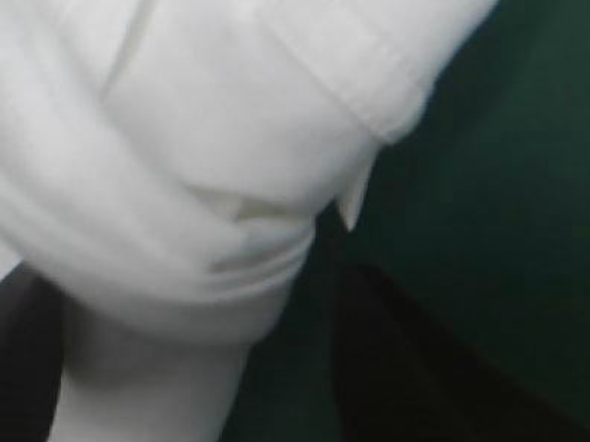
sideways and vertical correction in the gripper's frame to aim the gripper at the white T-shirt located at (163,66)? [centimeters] left by 0.5; up by 4.0
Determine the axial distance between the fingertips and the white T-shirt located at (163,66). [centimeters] 0.9
